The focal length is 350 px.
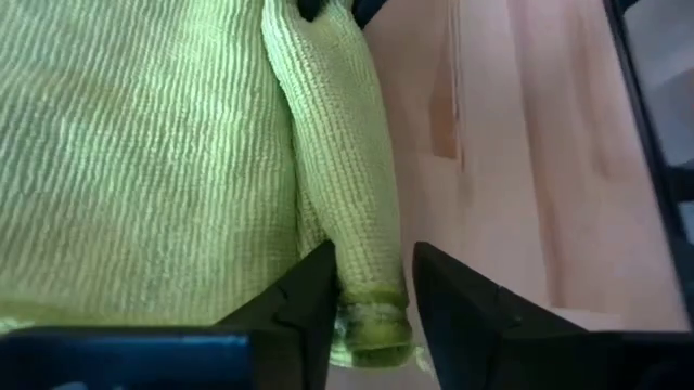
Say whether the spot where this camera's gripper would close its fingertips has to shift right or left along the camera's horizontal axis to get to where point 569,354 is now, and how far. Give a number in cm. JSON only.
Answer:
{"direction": "right", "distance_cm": 1.8}

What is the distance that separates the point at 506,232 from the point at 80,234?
0.153 meters

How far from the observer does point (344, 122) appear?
0.108 metres

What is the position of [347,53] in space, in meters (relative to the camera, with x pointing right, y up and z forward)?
(-0.001, 0.051, 0.124)

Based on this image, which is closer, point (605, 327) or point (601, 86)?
point (605, 327)

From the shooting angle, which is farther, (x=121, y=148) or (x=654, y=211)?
(x=654, y=211)

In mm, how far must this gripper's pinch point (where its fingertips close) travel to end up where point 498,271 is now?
63

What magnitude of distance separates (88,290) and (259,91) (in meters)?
0.075

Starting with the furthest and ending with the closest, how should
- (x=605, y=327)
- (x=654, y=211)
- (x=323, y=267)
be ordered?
(x=654, y=211) > (x=605, y=327) > (x=323, y=267)

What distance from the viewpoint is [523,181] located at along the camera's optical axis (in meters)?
0.168

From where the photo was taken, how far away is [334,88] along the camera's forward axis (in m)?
0.112

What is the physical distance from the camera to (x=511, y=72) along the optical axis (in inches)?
7.42

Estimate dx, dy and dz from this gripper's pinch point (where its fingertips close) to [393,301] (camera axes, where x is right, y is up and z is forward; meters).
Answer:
(0.001, -0.008, -0.018)

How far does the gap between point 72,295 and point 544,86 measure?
228 mm

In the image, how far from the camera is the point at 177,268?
0.316 feet

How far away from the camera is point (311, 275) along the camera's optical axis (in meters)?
0.080

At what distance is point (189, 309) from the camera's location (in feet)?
0.310

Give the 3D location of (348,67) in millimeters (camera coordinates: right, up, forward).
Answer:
(0, 46, 122)

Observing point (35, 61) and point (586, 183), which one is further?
point (586, 183)

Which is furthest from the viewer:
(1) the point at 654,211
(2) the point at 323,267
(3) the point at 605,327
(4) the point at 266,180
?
(1) the point at 654,211

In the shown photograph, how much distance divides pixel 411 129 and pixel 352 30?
0.045 metres

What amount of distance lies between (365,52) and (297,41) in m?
0.027

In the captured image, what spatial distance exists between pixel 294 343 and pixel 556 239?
157mm

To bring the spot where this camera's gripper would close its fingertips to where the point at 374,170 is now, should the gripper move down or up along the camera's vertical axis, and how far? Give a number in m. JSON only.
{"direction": "up", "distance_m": 0.027}

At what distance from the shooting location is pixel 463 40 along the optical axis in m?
0.178

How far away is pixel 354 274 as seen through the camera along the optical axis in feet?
0.299

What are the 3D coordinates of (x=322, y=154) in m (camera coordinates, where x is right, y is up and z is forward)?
(-0.008, 0.013, 0.105)
